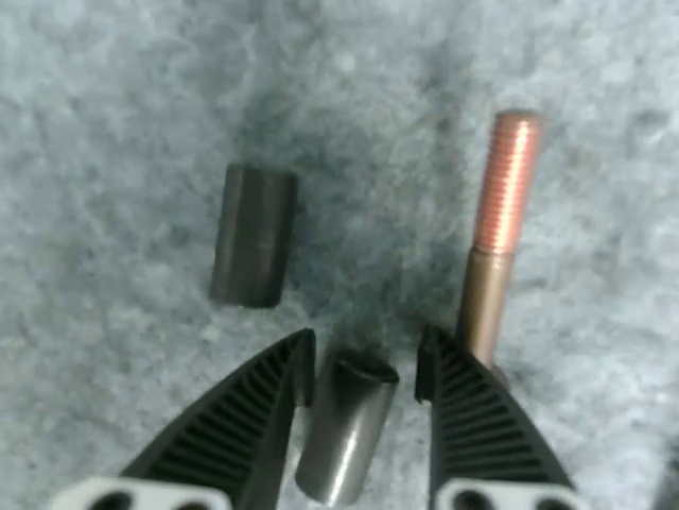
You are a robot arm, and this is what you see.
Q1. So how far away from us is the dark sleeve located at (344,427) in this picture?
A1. 11.8 centimeters.

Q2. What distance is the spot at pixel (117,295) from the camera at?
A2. 13.2 centimeters.

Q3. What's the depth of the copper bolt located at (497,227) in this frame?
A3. 10.3 centimeters.

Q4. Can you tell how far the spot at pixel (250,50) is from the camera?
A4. 12.1 centimeters.

